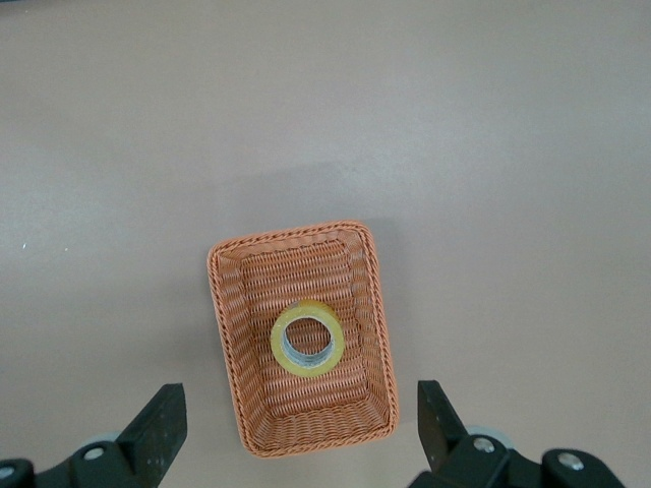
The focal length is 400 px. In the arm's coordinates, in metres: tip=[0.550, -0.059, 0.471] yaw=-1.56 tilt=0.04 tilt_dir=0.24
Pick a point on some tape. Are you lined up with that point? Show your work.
Tape: at (301, 365)
Spot straight below the gripper: (321, 259)
Error right in the image: about -0.032 m
Error up in the image: about -0.155 m
Image right, in the arm's axes = (cos(yaw), sin(yaw)) = (cos(-1.56), sin(-1.56)) = (0.011, -1.000)
Image up, in the arm's axes = (-sin(yaw), cos(yaw)) = (1.000, 0.011)
Move = error right * image right + error up * image up = -0.032 * (0.011, -1.000) + (-0.155) * (1.000, 0.011) = (-0.155, 0.030) m
Target = tip + move = (0.550, -0.059) + (-0.155, 0.030) = (0.395, -0.029) m
Distance to move = sqrt((-0.155)^2 + 0.030^2) = 0.158 m
Lined up (within 0.02 m)? 0.158 >= 0.02, so no
